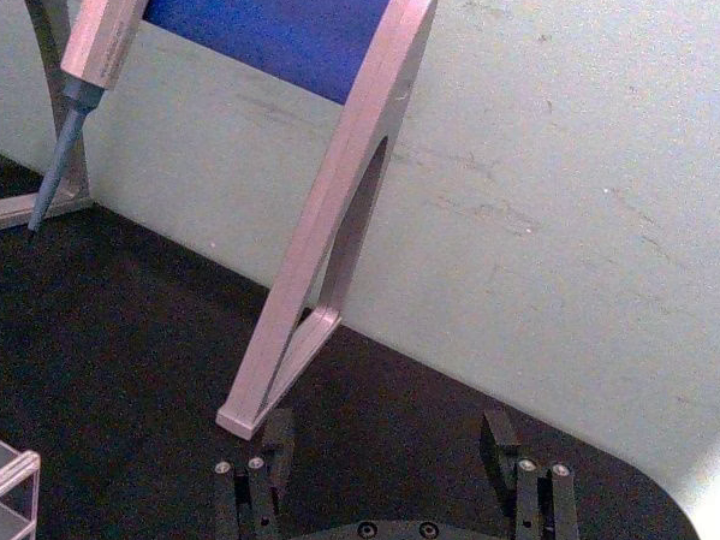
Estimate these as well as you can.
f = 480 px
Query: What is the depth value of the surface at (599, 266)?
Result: Approximately 14.7 inches
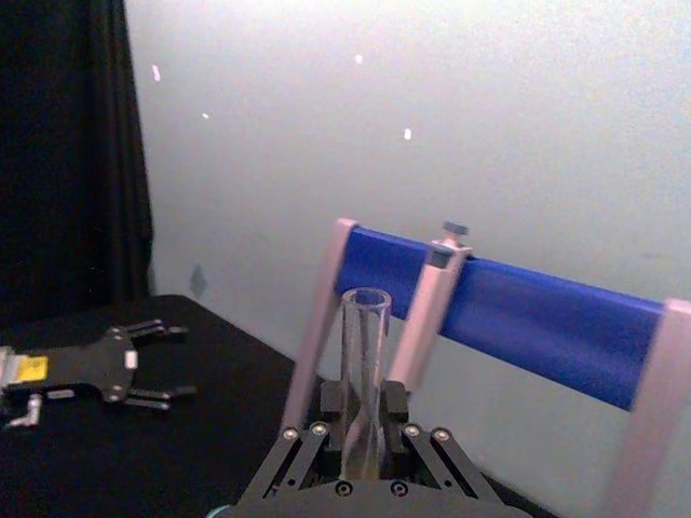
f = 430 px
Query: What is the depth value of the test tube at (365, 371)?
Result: Approximately 5.6 inches
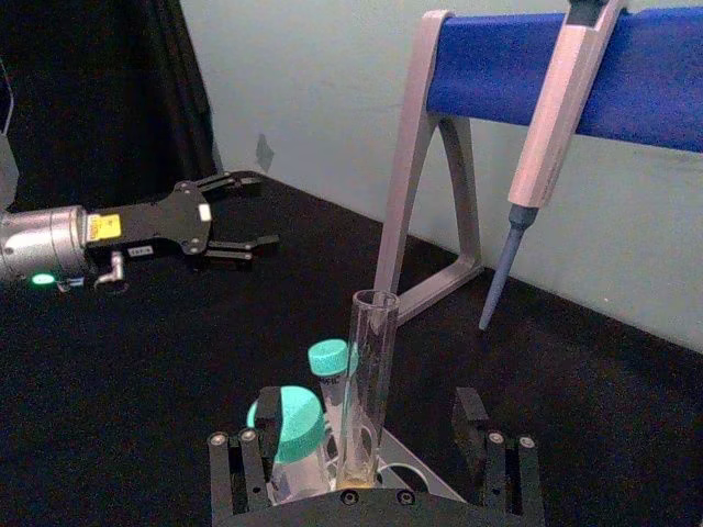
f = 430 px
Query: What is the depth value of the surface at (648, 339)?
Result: Approximately 15.3 inches
